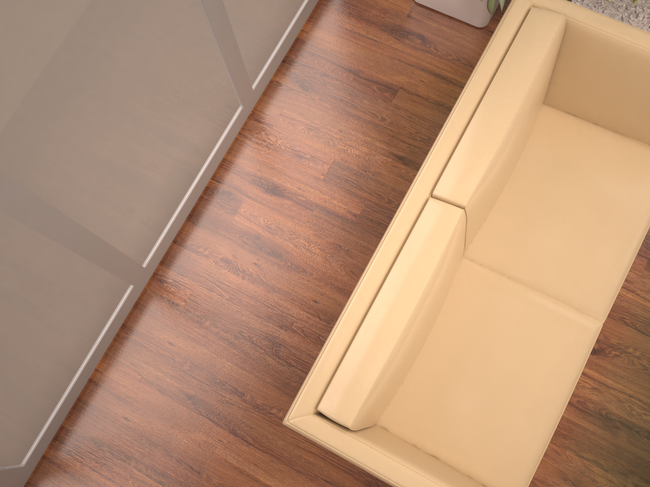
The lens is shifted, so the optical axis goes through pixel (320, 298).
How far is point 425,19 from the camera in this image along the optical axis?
9.55 ft

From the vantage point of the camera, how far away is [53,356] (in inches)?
89.6

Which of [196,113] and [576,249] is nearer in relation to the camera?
[576,249]

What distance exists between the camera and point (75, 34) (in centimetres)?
159

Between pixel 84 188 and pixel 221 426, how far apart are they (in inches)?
47.4

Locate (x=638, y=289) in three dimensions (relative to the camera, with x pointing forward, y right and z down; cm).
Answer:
(255, 145, -4)

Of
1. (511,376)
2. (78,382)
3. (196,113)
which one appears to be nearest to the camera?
(511,376)

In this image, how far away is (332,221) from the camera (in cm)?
272

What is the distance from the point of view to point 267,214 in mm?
2756

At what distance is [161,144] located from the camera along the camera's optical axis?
226 centimetres

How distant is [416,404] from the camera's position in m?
2.12

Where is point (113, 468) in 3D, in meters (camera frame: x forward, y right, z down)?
(2.56, -0.95, 0.78)

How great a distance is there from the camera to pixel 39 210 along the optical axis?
1.79 m

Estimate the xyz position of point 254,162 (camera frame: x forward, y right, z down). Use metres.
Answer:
(2.82, -0.34, -0.68)

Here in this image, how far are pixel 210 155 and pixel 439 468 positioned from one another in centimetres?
176

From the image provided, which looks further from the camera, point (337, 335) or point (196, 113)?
point (196, 113)

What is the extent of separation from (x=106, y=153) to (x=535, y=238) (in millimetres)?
1641

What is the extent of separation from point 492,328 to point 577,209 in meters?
0.59

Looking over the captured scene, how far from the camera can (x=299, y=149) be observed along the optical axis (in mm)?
2815

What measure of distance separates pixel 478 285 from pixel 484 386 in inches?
15.6

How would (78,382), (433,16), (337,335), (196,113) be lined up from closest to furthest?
(337,335)
(196,113)
(78,382)
(433,16)

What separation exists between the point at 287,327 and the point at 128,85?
1.23 metres
